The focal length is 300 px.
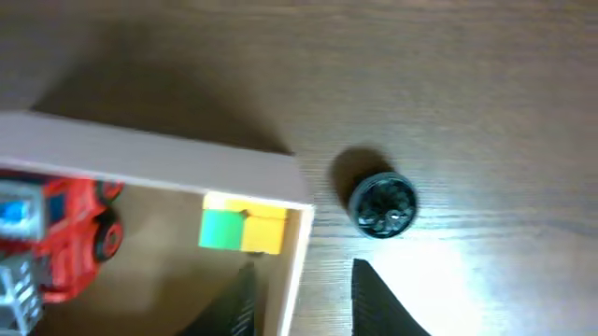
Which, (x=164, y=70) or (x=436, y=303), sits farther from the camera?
(x=436, y=303)

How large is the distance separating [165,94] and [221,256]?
12.8cm

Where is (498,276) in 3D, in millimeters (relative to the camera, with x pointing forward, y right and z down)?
(268, 180, 98)

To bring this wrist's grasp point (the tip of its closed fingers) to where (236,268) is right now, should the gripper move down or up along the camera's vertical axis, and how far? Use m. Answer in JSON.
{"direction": "down", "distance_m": 0.047}

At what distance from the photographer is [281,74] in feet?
0.691

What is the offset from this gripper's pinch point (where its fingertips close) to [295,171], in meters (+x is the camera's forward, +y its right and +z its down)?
(0.101, 0.000, -0.032)

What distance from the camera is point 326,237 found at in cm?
24.4

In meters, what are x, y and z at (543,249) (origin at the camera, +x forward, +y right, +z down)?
(0.265, 0.218, 0.073)

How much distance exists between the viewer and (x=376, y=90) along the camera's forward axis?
0.716 feet

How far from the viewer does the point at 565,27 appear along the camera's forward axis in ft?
0.718

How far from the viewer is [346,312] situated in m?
0.263

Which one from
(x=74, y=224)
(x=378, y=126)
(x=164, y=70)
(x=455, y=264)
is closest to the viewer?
(x=74, y=224)

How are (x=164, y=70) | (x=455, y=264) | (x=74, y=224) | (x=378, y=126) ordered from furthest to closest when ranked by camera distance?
(x=455, y=264) > (x=378, y=126) > (x=164, y=70) > (x=74, y=224)

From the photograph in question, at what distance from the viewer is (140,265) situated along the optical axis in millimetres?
235

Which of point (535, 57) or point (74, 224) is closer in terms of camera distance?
point (74, 224)

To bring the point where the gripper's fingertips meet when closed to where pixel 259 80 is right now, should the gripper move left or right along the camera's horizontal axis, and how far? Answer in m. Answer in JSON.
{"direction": "left", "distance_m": 0.025}

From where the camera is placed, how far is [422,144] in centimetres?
23.1

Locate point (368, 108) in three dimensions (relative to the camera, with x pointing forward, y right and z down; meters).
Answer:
(0.221, 0.053, -0.043)

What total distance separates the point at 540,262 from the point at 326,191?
0.209m

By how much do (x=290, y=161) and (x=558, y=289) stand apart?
0.918ft

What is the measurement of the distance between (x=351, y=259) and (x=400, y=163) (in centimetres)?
8.8

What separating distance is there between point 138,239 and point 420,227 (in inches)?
8.81

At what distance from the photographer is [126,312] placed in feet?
0.801

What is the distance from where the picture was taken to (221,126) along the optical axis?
0.708 feet

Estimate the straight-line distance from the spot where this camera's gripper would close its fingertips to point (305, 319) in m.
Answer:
0.193

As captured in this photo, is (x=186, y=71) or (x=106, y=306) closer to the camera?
(x=186, y=71)

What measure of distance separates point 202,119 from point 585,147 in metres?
0.303
